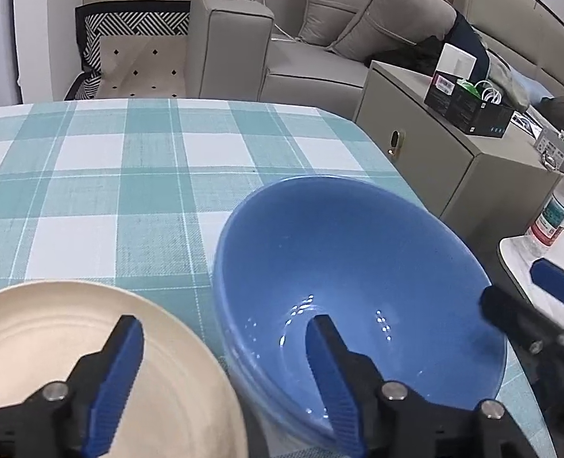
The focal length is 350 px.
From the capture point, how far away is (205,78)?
0.934 metres

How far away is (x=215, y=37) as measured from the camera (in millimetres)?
844

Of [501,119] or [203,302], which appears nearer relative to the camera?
[203,302]

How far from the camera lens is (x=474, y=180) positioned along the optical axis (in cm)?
57.5

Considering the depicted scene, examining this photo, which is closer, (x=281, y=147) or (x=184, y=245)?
(x=184, y=245)

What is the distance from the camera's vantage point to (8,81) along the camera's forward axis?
0.876 m

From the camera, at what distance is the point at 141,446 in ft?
0.517

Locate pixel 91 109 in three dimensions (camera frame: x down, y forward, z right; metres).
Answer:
(-0.171, 0.424, -0.264)

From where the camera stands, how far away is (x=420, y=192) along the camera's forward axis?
2.302 ft

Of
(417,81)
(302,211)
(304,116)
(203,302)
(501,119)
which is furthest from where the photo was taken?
(417,81)

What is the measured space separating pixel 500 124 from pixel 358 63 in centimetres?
80.8

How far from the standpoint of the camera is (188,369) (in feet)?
0.627

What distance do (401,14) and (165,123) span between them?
1.112 meters

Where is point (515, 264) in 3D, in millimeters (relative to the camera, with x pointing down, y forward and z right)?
(64, 560, 448)

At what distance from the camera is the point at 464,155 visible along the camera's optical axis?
1.883ft

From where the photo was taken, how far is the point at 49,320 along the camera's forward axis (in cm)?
18.7

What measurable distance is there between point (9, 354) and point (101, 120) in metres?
0.342

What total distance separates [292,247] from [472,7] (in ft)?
6.988

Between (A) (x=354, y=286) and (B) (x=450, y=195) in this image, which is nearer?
(A) (x=354, y=286)

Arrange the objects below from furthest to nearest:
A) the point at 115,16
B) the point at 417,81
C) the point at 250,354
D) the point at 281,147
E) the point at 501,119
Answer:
1. the point at 115,16
2. the point at 417,81
3. the point at 501,119
4. the point at 281,147
5. the point at 250,354

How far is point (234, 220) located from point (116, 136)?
0.990ft

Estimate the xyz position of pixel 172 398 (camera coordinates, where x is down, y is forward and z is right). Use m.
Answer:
(0.101, 0.183, -0.061)

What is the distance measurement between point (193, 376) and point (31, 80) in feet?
4.195
